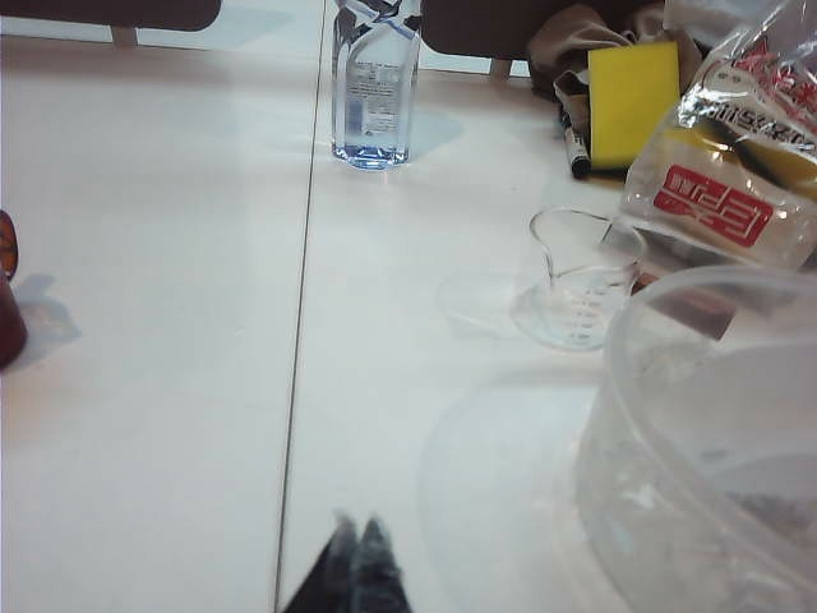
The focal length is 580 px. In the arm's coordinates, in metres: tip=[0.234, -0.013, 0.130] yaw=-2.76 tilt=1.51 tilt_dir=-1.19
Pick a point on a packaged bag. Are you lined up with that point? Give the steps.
Packaged bag: at (728, 153)
Where the gripper would land if it went straight down: below the picture
Offset right in the picture ≈ 0.191 m
Offset up in the picture ≈ 0.282 m
Picture right, in the arm's axes = (cos(yaw), sin(yaw)) = (cos(-2.76), sin(-2.76)) = (-0.928, -0.372)
Picture up, in the arm's axes = (-sin(yaw), cos(yaw)) = (0.372, -0.928)
Move = offset right × picture right + offset up × picture up = 0.191 × (-0.928, -0.372) + 0.282 × (0.372, -0.928) = (-0.072, -0.333) m
Goal = tip + move = (0.234, -0.013) + (-0.072, -0.333) = (0.162, -0.346) m
Length of the move = √((-0.072)² + (-0.333)²) = 0.341 m
Lined up (within 0.02 m)? 0.341 ≥ 0.02, so no
